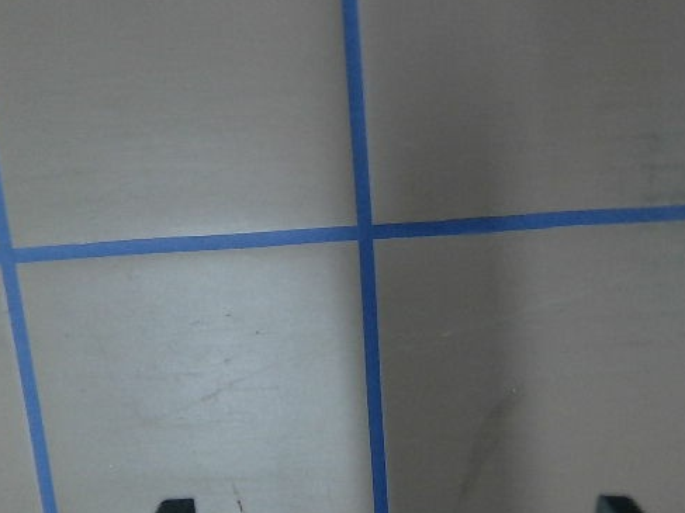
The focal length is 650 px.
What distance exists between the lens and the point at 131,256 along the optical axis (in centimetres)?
44.1

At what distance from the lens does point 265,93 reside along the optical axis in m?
0.421

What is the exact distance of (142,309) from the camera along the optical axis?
0.448 metres

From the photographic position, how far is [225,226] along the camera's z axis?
1.434ft

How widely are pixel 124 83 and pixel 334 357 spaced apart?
0.747 feet

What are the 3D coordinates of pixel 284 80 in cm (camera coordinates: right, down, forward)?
(-3.7, -11.3, 42.0)

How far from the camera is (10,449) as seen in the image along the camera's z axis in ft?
1.533

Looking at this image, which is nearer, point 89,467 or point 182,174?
point 182,174

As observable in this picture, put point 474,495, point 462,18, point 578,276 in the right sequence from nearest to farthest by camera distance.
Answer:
point 462,18 → point 578,276 → point 474,495

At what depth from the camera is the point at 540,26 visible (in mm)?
413

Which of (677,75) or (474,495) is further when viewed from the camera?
(474,495)

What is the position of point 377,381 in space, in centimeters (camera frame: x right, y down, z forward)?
(2.5, 8.8, 45.6)

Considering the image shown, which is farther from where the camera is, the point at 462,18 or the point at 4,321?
the point at 4,321

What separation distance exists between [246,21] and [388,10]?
0.294 ft

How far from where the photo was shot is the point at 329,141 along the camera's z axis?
427 mm

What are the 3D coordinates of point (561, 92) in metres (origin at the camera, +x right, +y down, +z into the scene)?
(0.142, -0.106, 0.420)

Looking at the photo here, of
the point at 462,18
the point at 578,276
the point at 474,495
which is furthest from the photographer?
the point at 474,495

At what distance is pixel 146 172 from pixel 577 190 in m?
0.285

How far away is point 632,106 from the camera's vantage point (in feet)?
1.383

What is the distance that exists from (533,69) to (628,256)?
0.141m

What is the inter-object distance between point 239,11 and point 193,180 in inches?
4.35

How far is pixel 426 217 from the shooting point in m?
0.435

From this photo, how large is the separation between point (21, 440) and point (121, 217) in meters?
0.181
